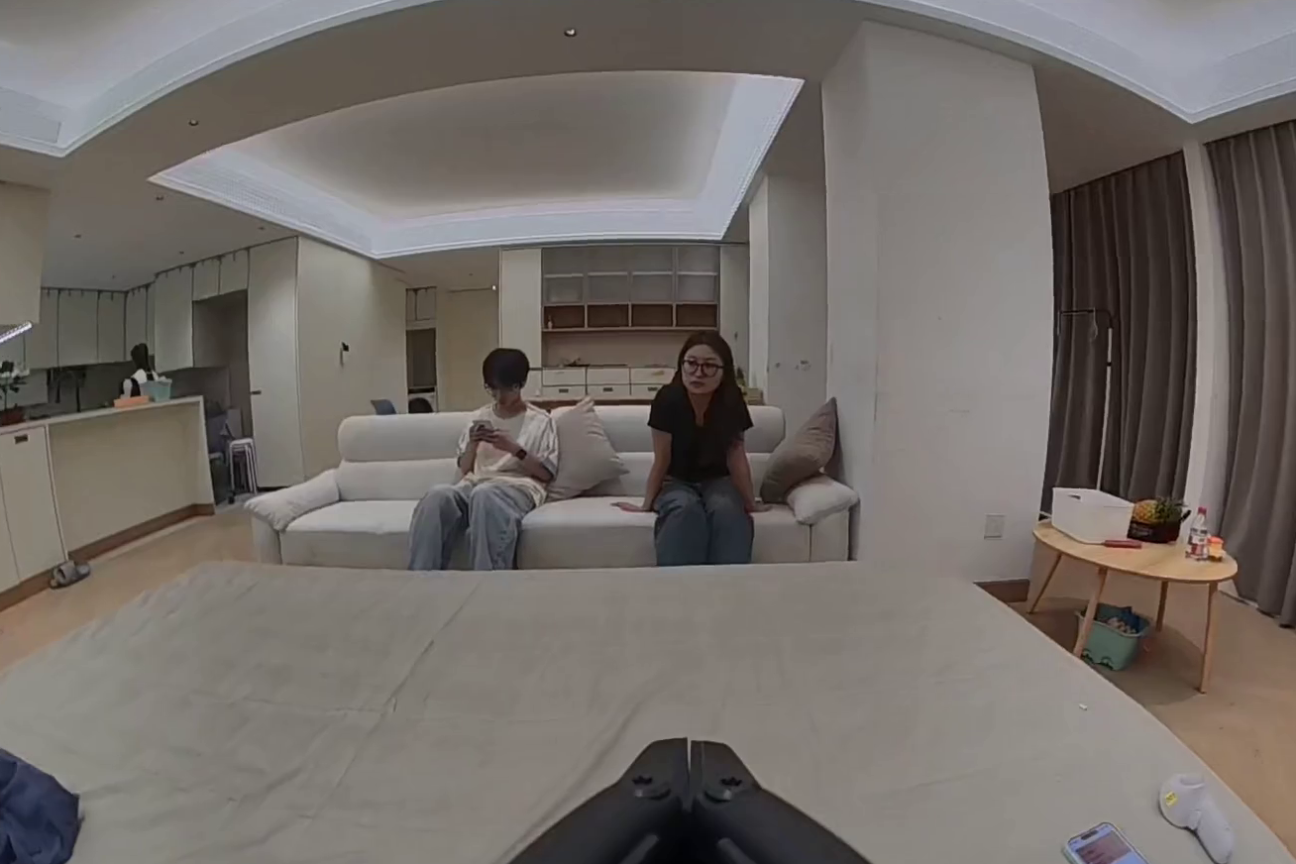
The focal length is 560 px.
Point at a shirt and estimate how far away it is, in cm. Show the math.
Position in the image: (699, 449)
Opposite edges: (649, 424), (733, 443)
Size in pixels = √((733 - 649)² + (443 - 424)²) = 86 px
Physical size ≈ 33.5 cm
Distance = focal length × physical size / size in pixels = 560 × 33.5 / 86 = 218.1 cm
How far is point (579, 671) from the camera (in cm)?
80.2
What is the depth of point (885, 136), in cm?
168.9
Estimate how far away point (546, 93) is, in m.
2.699
